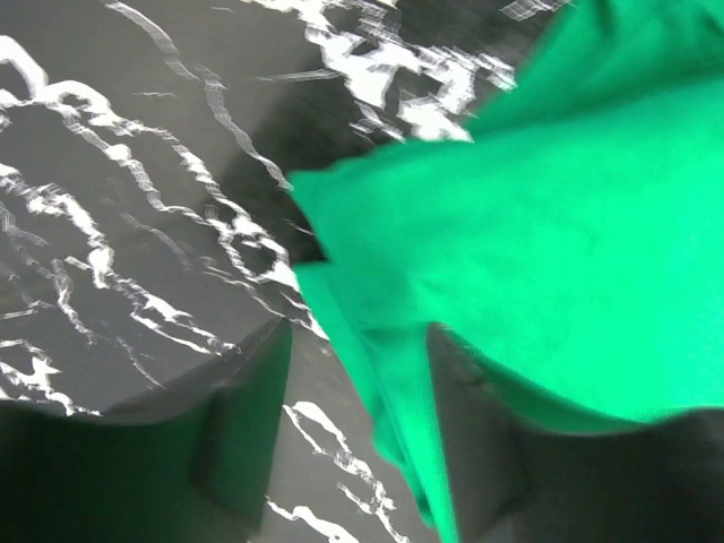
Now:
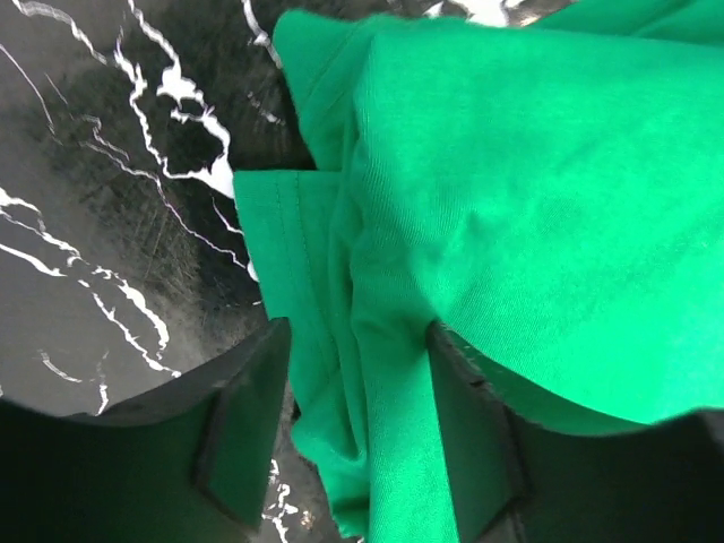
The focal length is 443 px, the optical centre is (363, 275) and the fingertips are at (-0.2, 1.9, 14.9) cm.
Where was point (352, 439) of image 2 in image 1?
[399, 447]
